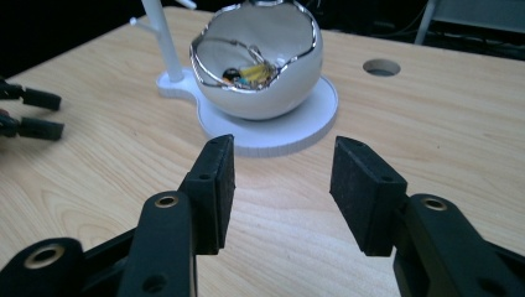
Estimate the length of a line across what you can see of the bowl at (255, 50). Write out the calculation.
True span: about 12.5 cm
Edge pixels: (192, 62), (321, 58)
Span in pixels = sqrt((321 - 192)^2 + (62 - 58)^2) = 129 px
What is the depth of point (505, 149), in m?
0.255
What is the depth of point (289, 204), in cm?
23.7
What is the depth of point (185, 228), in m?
0.060
